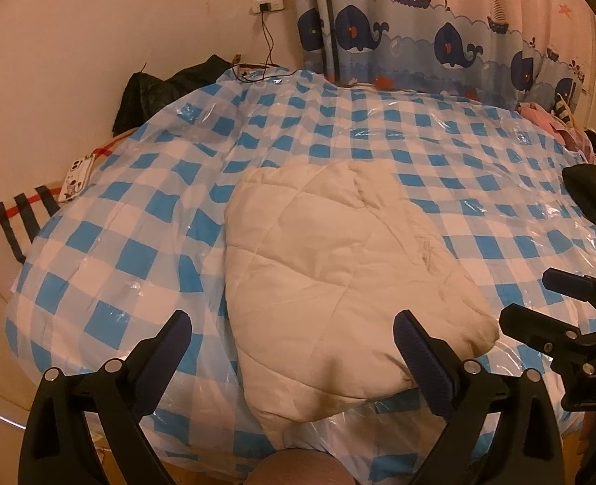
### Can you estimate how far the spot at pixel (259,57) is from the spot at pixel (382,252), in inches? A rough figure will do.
Around 48 in

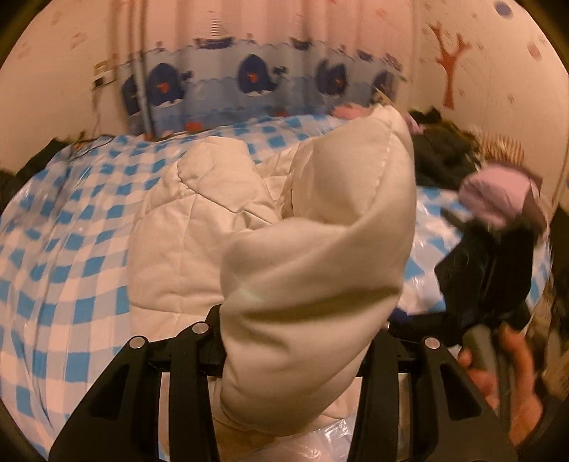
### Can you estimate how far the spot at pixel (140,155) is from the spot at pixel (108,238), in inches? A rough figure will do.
Around 17 in

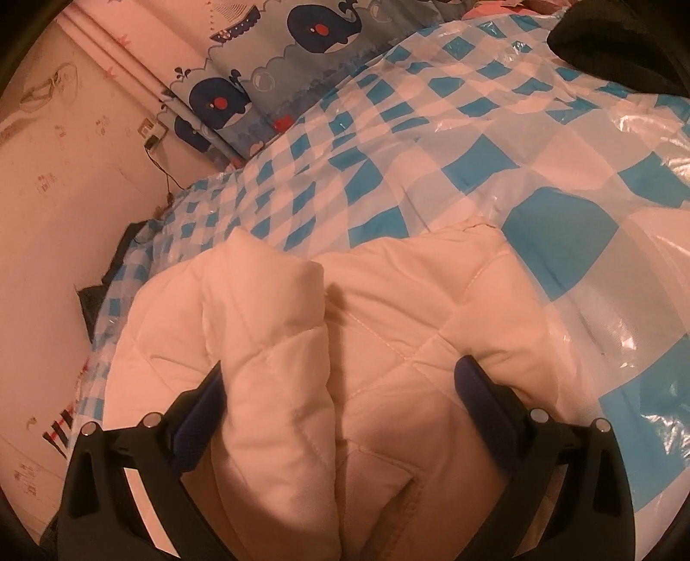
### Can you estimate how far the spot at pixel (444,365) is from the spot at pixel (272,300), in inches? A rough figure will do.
Around 3 in

